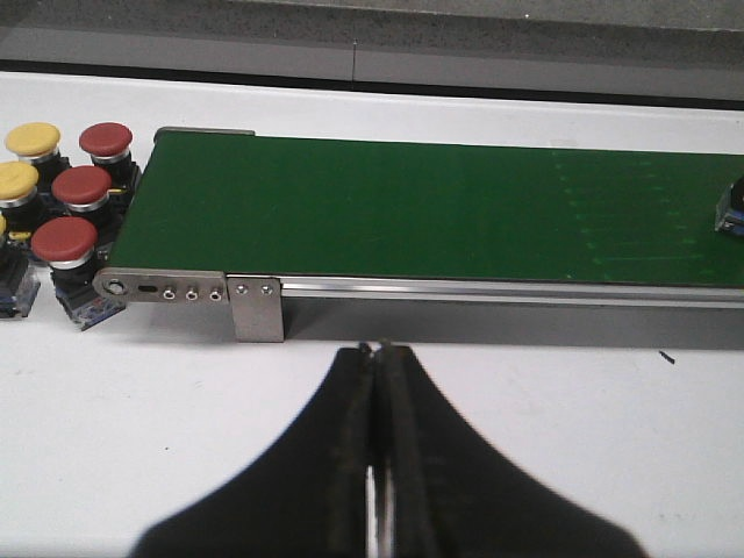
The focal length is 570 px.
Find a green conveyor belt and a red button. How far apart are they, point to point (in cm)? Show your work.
Green conveyor belt: pixel (228, 202), depth ≈ 40.6 cm
Red button: pixel (105, 140), depth ≈ 43.9 cm
Gap in the image plane ≈ 11.4 cm
Depth gap = 43.9 - 40.6 = 3.3 cm
Distance = √(gap in the image plane² + depth gap²) = √(11.4² + 3.3²) = 11.9 cm
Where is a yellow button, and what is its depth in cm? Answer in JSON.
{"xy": [35, 138], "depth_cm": 43.2}
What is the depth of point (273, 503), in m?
0.065
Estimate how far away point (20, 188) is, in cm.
39.7
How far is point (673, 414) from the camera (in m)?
0.391
